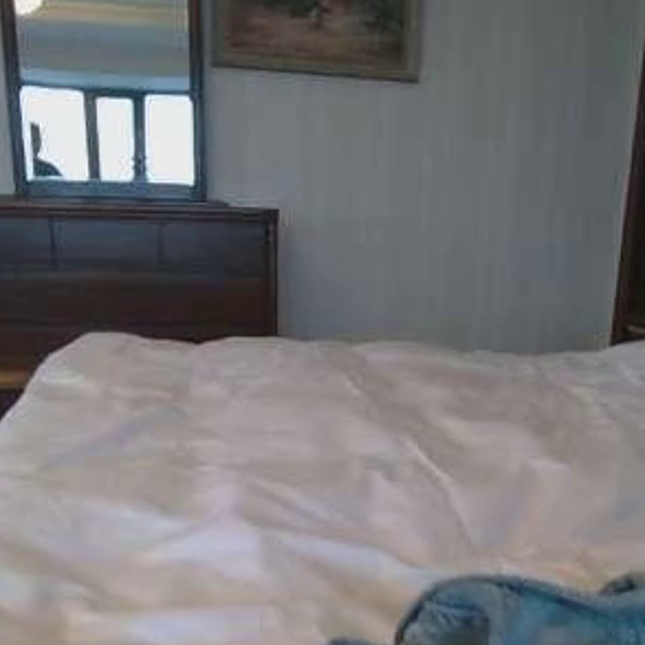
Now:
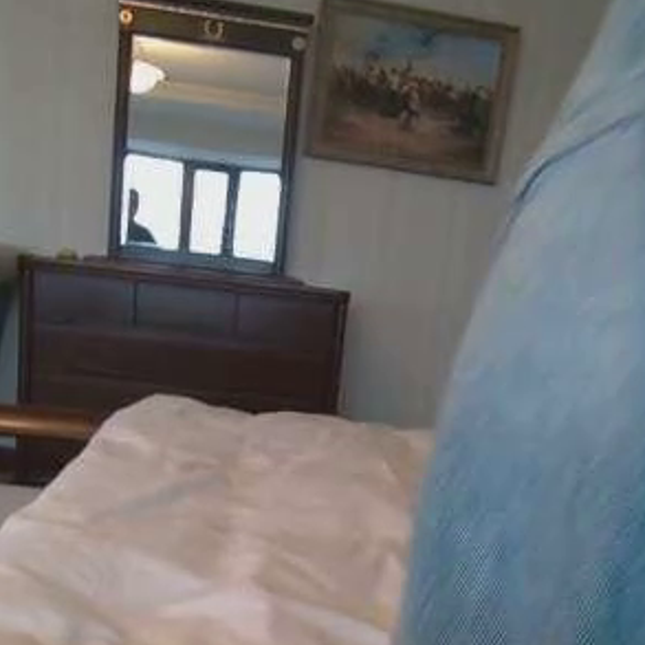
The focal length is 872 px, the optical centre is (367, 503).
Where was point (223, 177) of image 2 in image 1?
[127, 103]
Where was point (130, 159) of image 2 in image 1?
[26, 91]
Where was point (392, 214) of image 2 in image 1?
[313, 122]
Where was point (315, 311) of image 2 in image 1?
[244, 232]
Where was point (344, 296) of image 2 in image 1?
[272, 214]
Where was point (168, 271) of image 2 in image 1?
[82, 205]
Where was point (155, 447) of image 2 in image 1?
[98, 387]
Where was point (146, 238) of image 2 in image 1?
[54, 173]
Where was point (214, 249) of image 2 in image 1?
[128, 178]
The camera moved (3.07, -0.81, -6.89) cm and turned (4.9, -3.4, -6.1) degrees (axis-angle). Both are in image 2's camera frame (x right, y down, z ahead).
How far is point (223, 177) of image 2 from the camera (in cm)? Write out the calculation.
Same point in image 1: (127, 103)
Lens distortion: small
Without the rotation = (127, 103) rotated by (-4.9, 3.4, 6.1) degrees = (227, 175)
Shift in x = 227 - 223 = 4 px, too small to triangulate
Depth by eye ~ 340.5 cm
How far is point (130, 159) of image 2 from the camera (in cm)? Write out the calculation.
Same point in image 1: (26, 91)
Lens distortion: small
Without the rotation = (26, 91) rotated by (-4.9, 3.4, 6.1) degrees = (134, 157)
Shift in x = 134 - 130 = 4 px, too small to triangulate
Depth by eye ~ 333.6 cm
